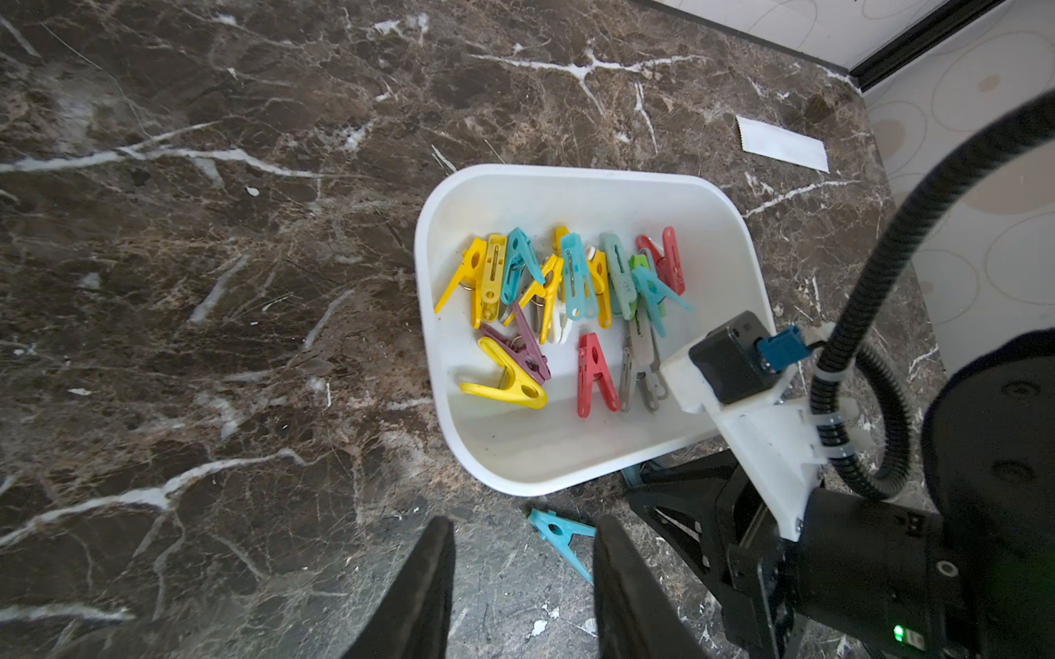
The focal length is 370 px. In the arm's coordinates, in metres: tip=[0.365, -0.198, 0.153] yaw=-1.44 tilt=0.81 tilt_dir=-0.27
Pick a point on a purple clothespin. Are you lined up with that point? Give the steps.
Purple clothespin: pixel (529, 355)
Spot straight below the gripper: (432, 479)
Gap right in the image: about 0.057 m
Gap up in the image: about 0.071 m
Image right, in the arm's axes = (cos(yaw), sin(yaw)) = (cos(-1.44), sin(-1.44)) = (0.130, -0.991)
Image up, in the arm's axes = (-sin(yaw), cos(yaw)) = (0.991, 0.130)
Move = gap right * image right + gap up * image up = 0.057 * (0.130, -0.991) + 0.071 * (0.991, 0.130) = (0.078, -0.047) m
Target = tip + move = (0.365, -0.198) + (0.078, -0.047) = (0.443, -0.245) m
Distance to move = sqrt(0.078^2 + (-0.047)^2) = 0.091 m
Lined up (within 0.02 m)? 0.091 >= 0.02, so no
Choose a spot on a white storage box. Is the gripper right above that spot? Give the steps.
White storage box: pixel (522, 200)
Spot straight below the gripper: (432, 479)
Gap right in the image: about 0.038 m
Gap up in the image: about 0.157 m
Image right, in the arm's axes = (cos(yaw), sin(yaw)) = (cos(-1.44), sin(-1.44)) = (0.130, -0.991)
Image up, in the arm's axes = (-sin(yaw), cos(yaw)) = (0.991, 0.130)
Move = gap right * image right + gap up * image up = 0.038 * (0.130, -0.991) + 0.157 * (0.991, 0.130) = (0.161, -0.017) m
Target = tip + move = (0.365, -0.198) + (0.161, -0.017) = (0.526, -0.215) m
Distance to move = sqrt(0.161^2 + (-0.017)^2) = 0.162 m
Lined up (within 0.02 m)? 0.162 >= 0.02, so no
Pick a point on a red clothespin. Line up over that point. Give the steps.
Red clothespin: pixel (591, 358)
Spot straight below the gripper: (432, 479)
Gap right in the image: about 0.104 m
Gap up in the image: about 0.073 m
Image right, in the arm's axes = (cos(yaw), sin(yaw)) = (cos(-1.44), sin(-1.44)) = (0.130, -0.991)
Image up, in the arm's axes = (-sin(yaw), cos(yaw)) = (0.991, 0.130)
Move = gap right * image right + gap up * image up = 0.104 * (0.130, -0.991) + 0.073 * (0.991, 0.130) = (0.086, -0.094) m
Target = tip + move = (0.365, -0.198) + (0.086, -0.094) = (0.451, -0.292) m
Distance to move = sqrt(0.086^2 + (-0.094)^2) = 0.127 m
Already lined up (within 0.02 m)? 0.127 >= 0.02, so no
